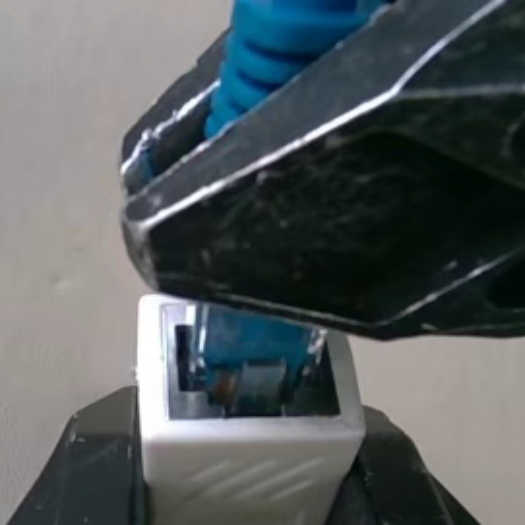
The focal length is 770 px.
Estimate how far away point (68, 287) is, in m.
0.110
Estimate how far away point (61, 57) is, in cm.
11.9
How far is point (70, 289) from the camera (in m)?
0.110
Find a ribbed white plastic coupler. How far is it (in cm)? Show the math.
Location: (243, 479)
Endpoints: (142, 437), (363, 437)
Span in the image = 363 - 142 = 221 px
Actual span: about 2.1 cm
Depth = focal length * actual span / span in the image = 770 * 2.1 / 221 = 7.3 cm
